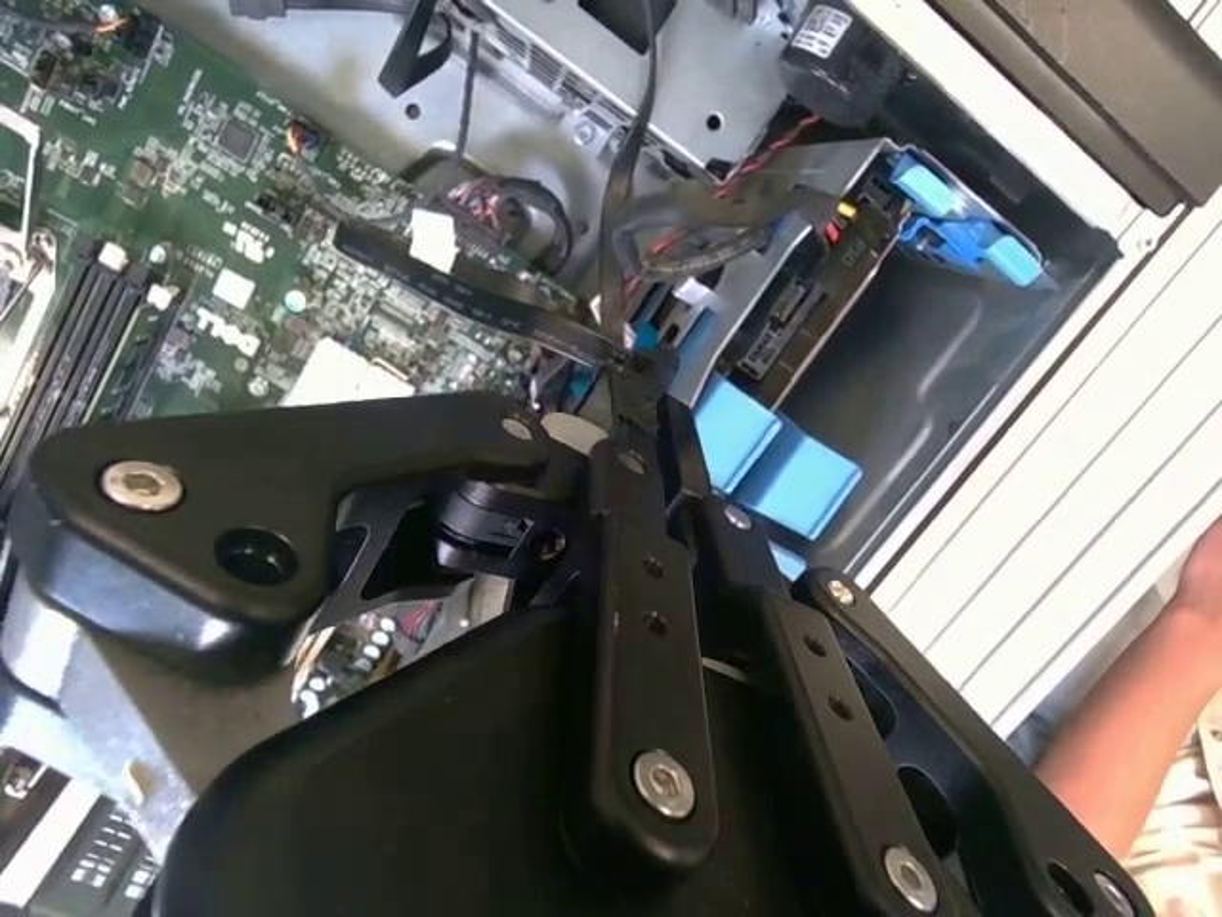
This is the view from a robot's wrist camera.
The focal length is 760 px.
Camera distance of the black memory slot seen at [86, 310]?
0.291 m.

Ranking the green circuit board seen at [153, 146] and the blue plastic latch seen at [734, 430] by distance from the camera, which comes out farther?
The green circuit board.

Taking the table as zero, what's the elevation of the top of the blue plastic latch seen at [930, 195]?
0.156 m.

